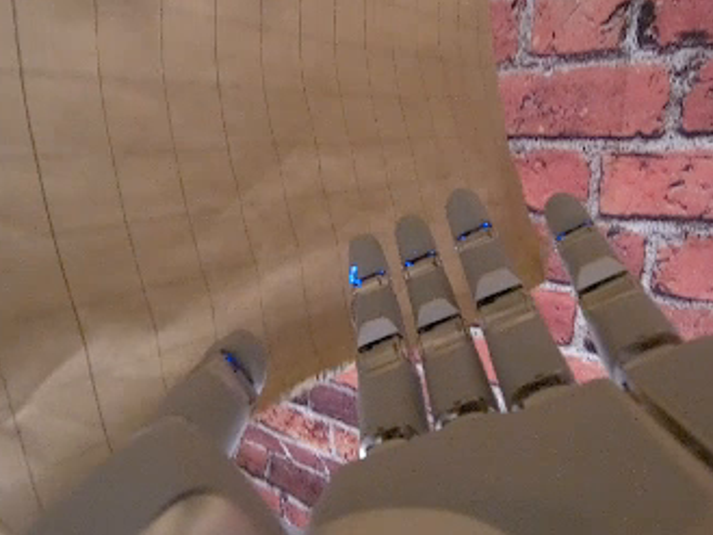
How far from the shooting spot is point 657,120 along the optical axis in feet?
1.37

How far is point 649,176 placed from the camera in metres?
0.43

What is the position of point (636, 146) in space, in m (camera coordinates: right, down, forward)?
(0.259, -0.102, 0.433)

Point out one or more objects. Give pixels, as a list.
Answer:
- brown gridded sheet (33, 152)

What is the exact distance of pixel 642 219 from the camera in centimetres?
44.3

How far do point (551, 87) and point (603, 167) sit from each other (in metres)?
0.09

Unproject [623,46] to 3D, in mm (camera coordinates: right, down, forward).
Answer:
(239, -180, 424)

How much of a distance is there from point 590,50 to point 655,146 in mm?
100

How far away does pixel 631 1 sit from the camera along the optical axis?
1.354 feet

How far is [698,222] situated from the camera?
41.6 centimetres

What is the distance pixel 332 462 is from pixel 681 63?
0.71 m

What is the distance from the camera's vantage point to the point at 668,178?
1.387 feet

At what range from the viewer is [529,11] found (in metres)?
0.46

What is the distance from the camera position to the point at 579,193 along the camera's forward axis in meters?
0.47
